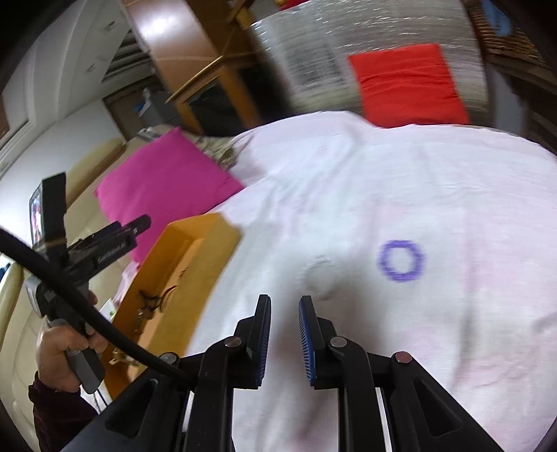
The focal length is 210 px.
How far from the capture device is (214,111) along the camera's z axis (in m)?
0.868

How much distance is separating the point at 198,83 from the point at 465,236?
3.616ft

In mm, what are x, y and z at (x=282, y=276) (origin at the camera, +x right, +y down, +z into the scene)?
(0, 42, 287)

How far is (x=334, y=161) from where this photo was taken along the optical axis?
448 mm

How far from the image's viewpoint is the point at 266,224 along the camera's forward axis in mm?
374

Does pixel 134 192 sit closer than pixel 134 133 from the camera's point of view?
Yes

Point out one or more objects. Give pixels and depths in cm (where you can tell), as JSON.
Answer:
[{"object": "bed", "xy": [347, 181], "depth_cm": 37.7}, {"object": "purple bracelet", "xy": [402, 259]}]

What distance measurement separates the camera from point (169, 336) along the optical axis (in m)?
0.245

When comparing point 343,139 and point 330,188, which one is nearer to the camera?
point 330,188

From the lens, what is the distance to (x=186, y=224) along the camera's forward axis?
413 mm

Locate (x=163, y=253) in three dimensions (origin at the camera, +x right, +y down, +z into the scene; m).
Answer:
(-0.267, 0.019, 0.427)

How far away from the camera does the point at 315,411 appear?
0.497ft

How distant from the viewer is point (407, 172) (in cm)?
32.2

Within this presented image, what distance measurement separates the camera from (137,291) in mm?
371

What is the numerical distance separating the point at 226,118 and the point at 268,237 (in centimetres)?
84.7

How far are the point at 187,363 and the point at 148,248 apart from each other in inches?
20.96

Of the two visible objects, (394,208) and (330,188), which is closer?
(394,208)

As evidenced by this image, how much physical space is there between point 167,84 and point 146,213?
867 millimetres
